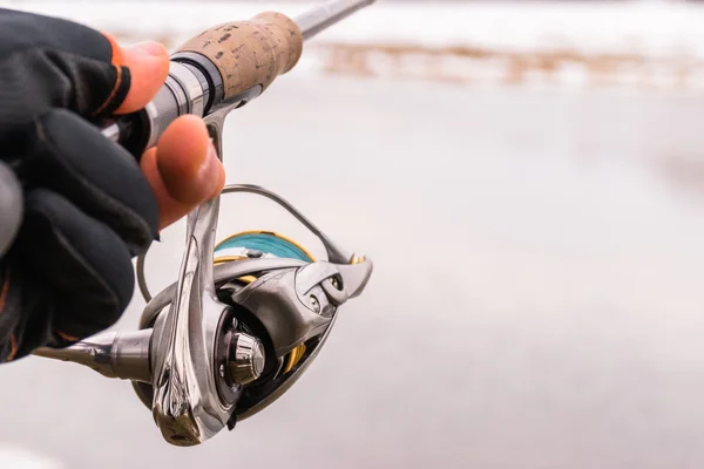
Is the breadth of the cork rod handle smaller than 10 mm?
nope

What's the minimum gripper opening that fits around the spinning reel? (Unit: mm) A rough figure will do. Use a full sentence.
The width across the spinning reel works out to 81 mm.

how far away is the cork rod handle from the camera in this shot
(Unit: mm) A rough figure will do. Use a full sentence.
The distance from the camera to the cork rod handle comes out to 414 mm.

